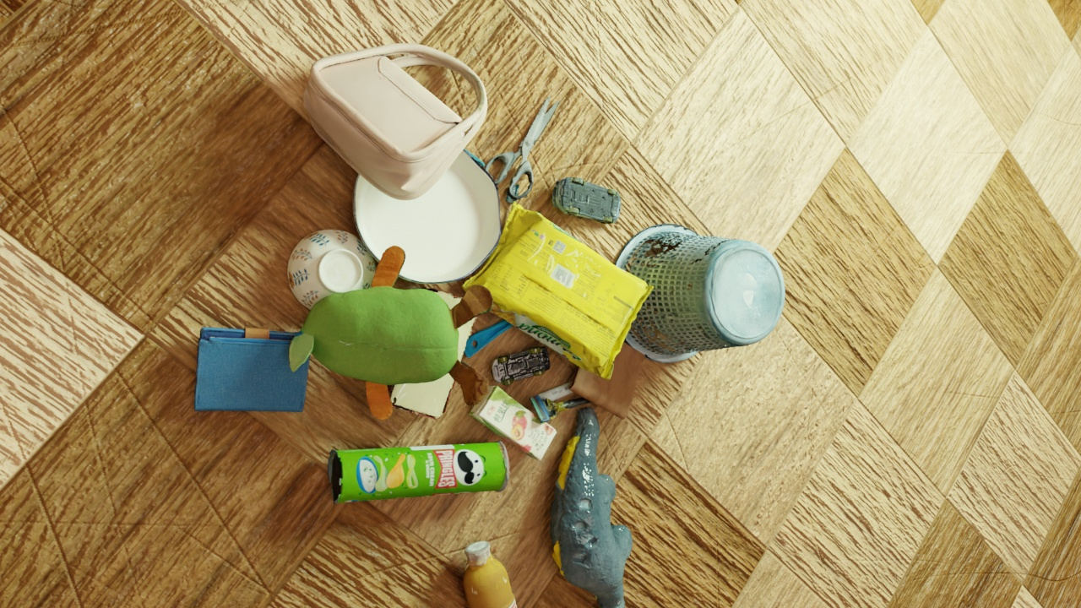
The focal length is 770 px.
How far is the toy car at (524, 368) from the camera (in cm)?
113.0
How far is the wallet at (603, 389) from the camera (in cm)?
118.6
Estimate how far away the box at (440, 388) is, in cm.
104.8
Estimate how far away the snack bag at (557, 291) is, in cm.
109.8
